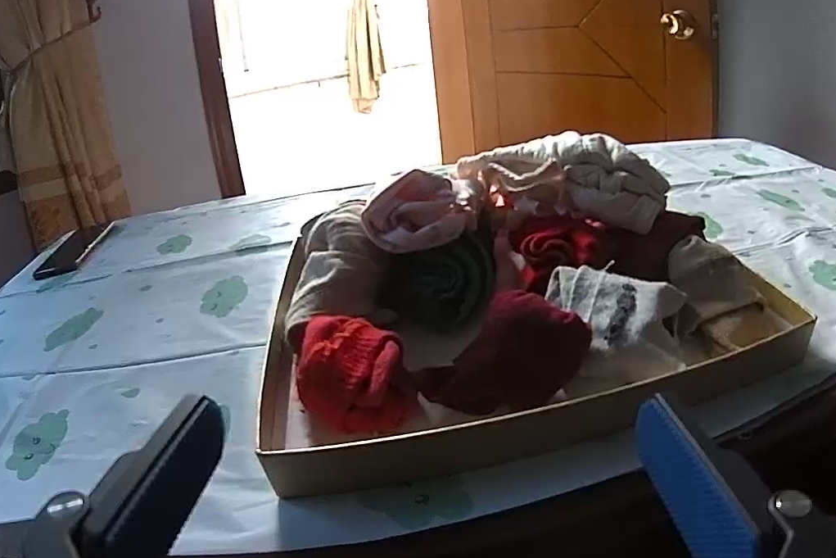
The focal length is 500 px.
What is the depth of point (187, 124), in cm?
125.3
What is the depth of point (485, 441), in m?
0.20
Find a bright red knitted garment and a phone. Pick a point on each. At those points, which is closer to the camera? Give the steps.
Bright red knitted garment: pixel (353, 381), depth ≈ 22.9 cm
Phone: pixel (80, 240), depth ≈ 56.8 cm
Compare the depths: 22.9 < 56.8
Closer to the camera: bright red knitted garment
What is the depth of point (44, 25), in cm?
73.1
